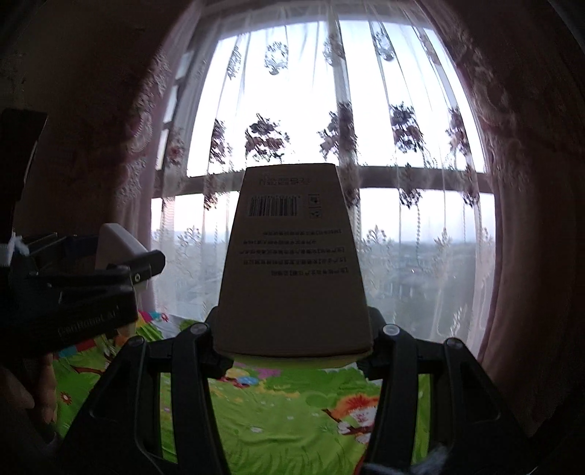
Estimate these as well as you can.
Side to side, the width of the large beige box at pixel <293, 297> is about 5.2 cm.
